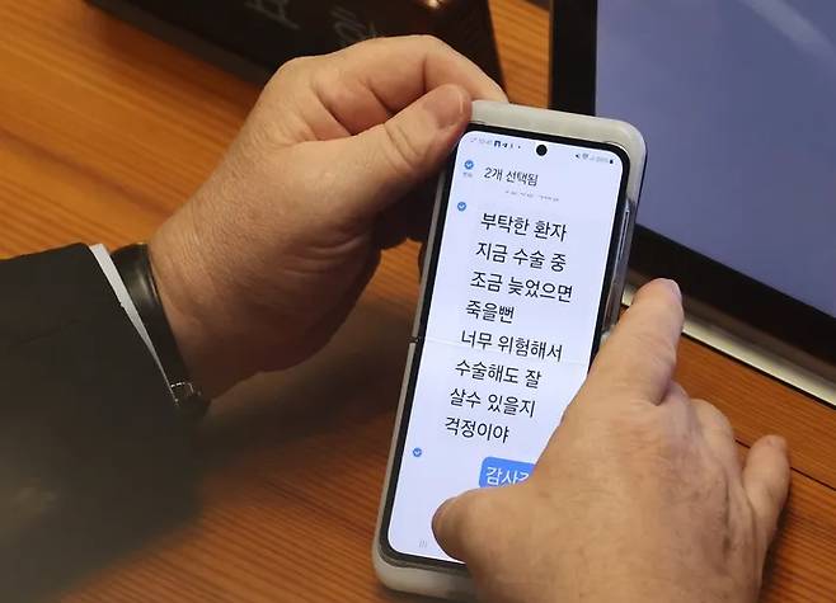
[request] What's the z-distance of the white shirt cuff located at (125, 298) from the camera? In centimetres, please.
[reply] 62 cm
[request] Is the phone screen located at (503, 319) more than 4 cm in width? True or false?
[reply] True
[request] What size is the phone screen located at (503, 319) along its longest edge? In centimetres, please.
[reply] 16 cm
[request] Work out how far the phone screen located at (503, 319) is from the camera's viewpoint. In centimetres, please.
[reply] 56 cm
